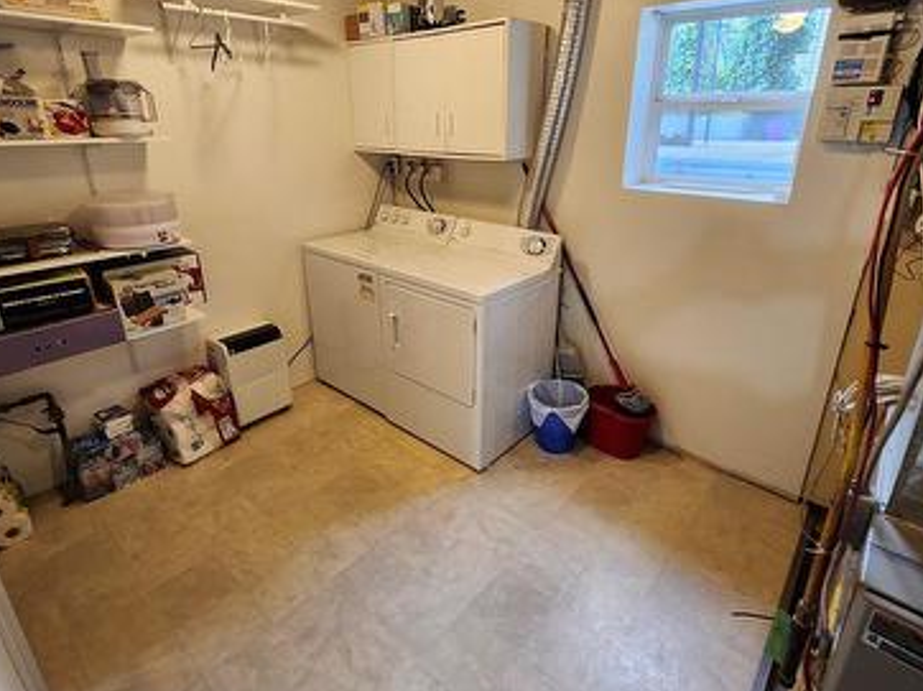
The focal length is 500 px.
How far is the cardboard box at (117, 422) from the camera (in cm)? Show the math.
Edge pixels: (95, 427), (134, 414)
Real size ≈ 18.8 cm
Size in pixels = √((134 − 95)² + (427 − 414)²) = 41 px
Depth = focal length × real size / size in pixels = 500 × 18.8 / 41 = 229.3 cm
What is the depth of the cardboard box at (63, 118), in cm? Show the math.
Edge pixels: (44, 119), (88, 119)
Real size ≈ 16.6 cm
Size in pixels = 88 − 44 = 44 px
Depth = focal length × real size / size in pixels = 500 × 16.6 / 44 = 188.6 cm
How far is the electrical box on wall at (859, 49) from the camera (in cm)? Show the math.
Edge pixels: (863, 15), (863, 85)
Real size ≈ 23.3 cm
Size in pixels = 85 − 15 = 70 px
Depth = focal length × real size / size in pixels = 500 × 23.3 / 70 = 166.4 cm
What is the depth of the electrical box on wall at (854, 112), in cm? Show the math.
Edge pixels: (819, 115), (896, 115)
Real size ≈ 26.3 cm
Size in pixels = 896 − 819 = 77 px
Depth = focal length × real size / size in pixels = 500 × 26.3 / 77 = 170.8 cm
